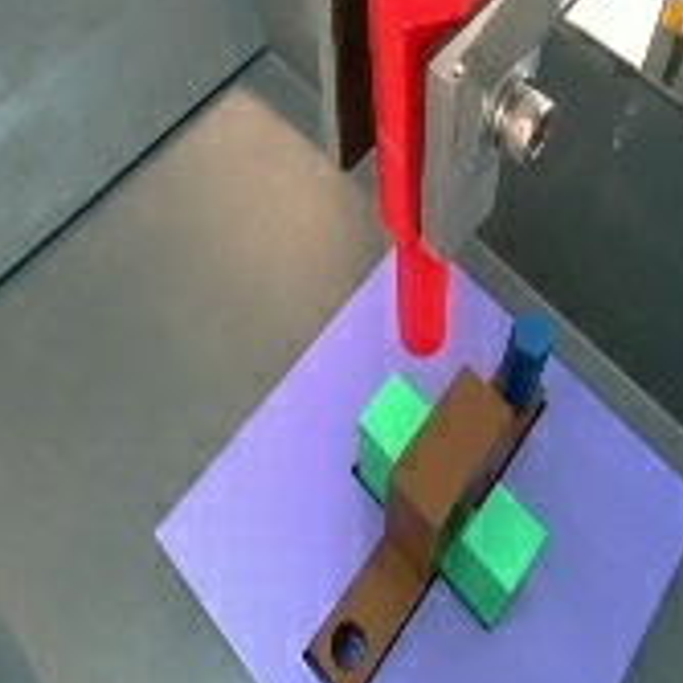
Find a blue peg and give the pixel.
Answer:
(517,357)

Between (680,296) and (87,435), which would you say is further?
(87,435)

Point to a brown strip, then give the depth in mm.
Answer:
[431, 505], 293 mm

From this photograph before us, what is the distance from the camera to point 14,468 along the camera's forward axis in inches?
17.79

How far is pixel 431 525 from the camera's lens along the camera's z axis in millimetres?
291

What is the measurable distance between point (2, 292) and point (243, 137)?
0.706 feet

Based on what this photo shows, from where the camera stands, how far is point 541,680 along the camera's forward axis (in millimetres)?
336

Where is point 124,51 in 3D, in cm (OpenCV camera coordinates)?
(-18.4, -18.5, 54.2)

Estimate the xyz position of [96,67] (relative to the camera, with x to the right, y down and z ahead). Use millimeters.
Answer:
(-204, -171, 532)

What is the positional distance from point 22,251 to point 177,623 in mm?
260

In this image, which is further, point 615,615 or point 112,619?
point 112,619

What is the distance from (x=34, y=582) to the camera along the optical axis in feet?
1.383

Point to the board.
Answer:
(271, 505)

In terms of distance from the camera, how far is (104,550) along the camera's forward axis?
0.428m

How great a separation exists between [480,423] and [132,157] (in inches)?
14.75

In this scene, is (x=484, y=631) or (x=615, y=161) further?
(x=615, y=161)

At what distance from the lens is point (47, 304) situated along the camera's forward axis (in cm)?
50.2

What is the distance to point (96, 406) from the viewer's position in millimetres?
467

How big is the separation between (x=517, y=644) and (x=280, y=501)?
145 mm

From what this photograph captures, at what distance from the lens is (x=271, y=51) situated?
605 mm
